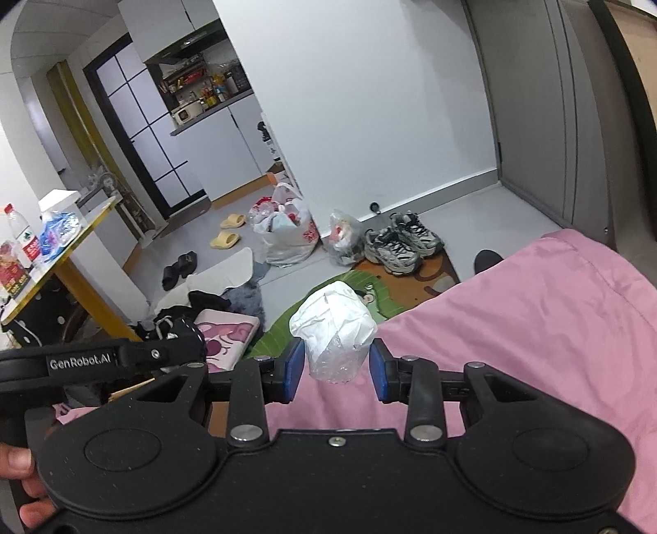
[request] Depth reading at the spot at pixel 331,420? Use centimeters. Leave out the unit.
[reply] 29.7
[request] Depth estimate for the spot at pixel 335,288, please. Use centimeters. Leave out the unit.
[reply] 14.9
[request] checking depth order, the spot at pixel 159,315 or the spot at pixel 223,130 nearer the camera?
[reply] spot at pixel 159,315
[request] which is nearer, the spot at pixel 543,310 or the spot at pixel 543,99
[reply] spot at pixel 543,310
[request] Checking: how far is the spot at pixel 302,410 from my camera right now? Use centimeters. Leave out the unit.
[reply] 32.1
